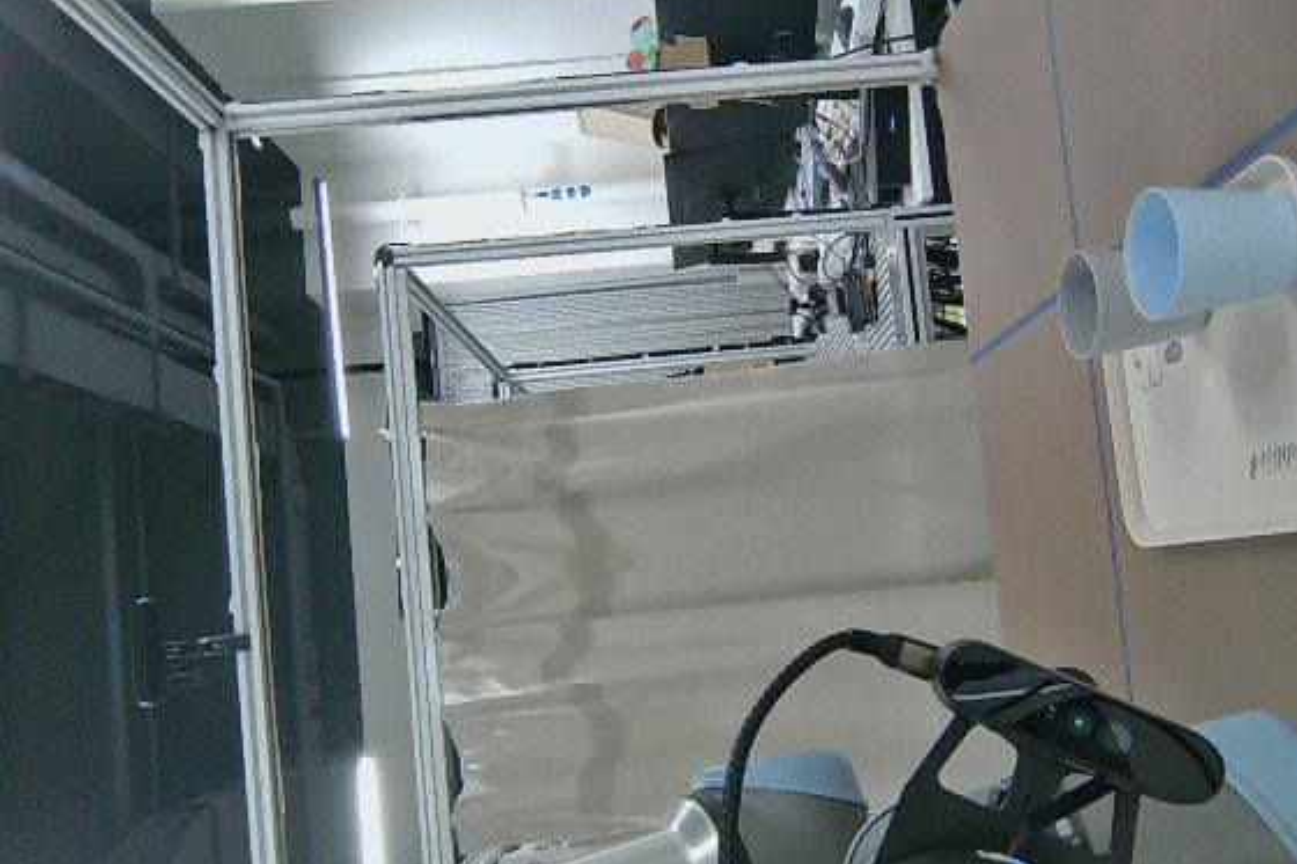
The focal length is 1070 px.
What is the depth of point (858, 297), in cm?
217.2
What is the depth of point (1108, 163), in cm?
88.5
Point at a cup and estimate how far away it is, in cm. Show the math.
Location: (1207, 249)
Edge pixels: (1213, 191), (1213, 306)
Span in pixels = 306 - 191 = 115 px
Actual span ~ 6.5 cm
Depth = focal length * actual span / span in pixels = 1070 * 6.5 / 115 = 60.5 cm
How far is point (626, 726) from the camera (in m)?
1.916
